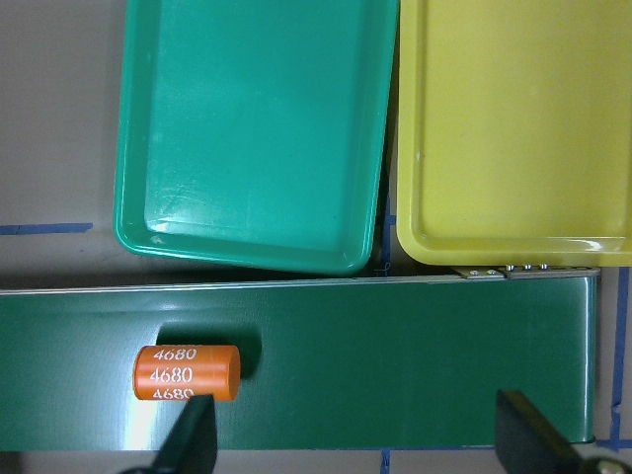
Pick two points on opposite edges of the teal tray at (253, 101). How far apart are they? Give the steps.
True span ≈ 25.1 cm
Edge pixels: (119, 119), (382, 138)
Span in the image = √((382 - 119)² + (138 - 119)²) = 264 px
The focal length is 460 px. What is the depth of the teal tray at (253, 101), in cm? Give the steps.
Distance = focal length × true span / span in the image = 460 × 25.1 / 264 = 43.7 cm
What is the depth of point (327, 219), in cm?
46.1
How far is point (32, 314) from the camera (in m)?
0.412
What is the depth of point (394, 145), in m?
0.447
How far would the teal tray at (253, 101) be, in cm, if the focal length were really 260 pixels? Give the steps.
Distance = focal length × true span / span in the image = 260 × 25.1 / 264 = 24.7 cm
